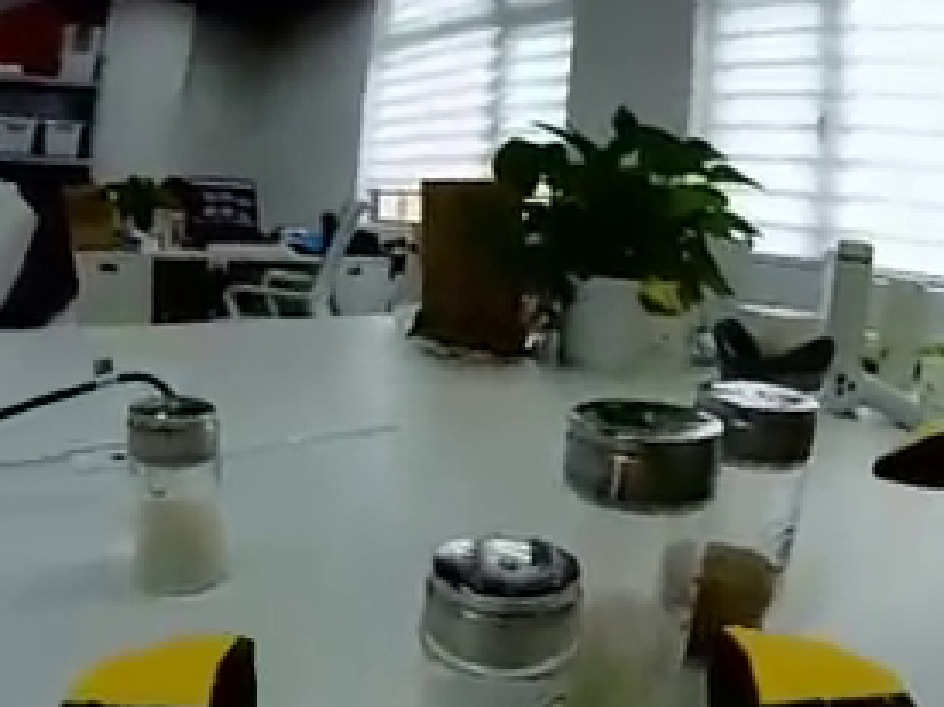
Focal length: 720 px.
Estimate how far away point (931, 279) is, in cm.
202.4
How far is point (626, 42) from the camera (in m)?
2.839
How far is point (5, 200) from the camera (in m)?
1.058
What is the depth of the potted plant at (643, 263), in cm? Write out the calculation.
Physical span ≈ 33.3 cm
Edges: (611, 132), (668, 361)
Span in pixels = √((668 − 611)² + (361 − 132)²) = 236 px
Depth = focal length × physical span ÷ span in pixels = 720 × 33.3 ÷ 236 = 101.6 cm
